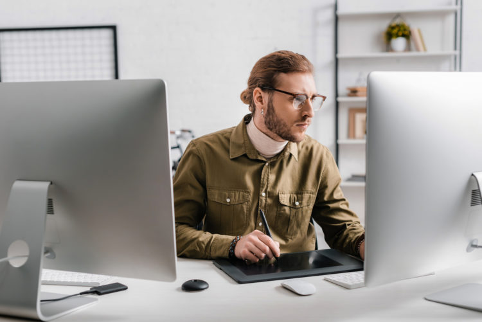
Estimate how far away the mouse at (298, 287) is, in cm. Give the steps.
Opposite edges: (281, 284), (316, 290)
True size ≈ 9.1 cm
Size in pixels = sqrt((316 - 281)^2 + (290 - 284)^2) = 36 px
Focal length ≈ 670 px
Distance from the camera = focal length * true size / size in pixels = 670 * 9.1 / 36 = 169.4 cm
